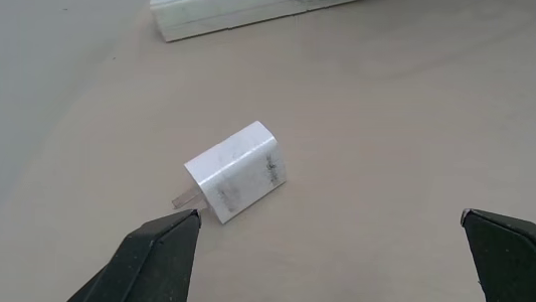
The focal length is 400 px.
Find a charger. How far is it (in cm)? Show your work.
Pixel: (234, 171)
Edges: (210, 148), (245, 207)
Size in pixels = sqrt((245 - 210)**2 + (207 - 148)**2) = 69 px
Real size ~ 3.8 cm
Distance = focal length * real size / size in pixels = 400 * 3.8 / 69 = 22.0 cm
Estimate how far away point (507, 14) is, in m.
0.28
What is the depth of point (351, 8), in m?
0.32
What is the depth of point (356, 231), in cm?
19.9
